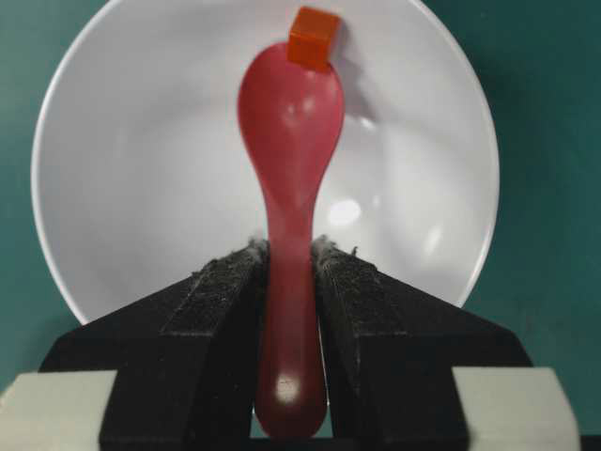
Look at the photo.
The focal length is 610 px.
Please tell me the depth of the white bowl at (142, 188) as seen from the camera. Round it. Answer: Measured from the camera, the white bowl at (142, 188) is 25 cm away.
Looking at this photo, is the spot at pixel (130, 200) farther from the camera than the spot at pixel (454, 255)? Answer: Yep
how far away is the spot at pixel (35, 180) from the camera in this shot
Round it. Answer: Relative to the camera, the spot at pixel (35, 180) sits at a depth of 21 cm.
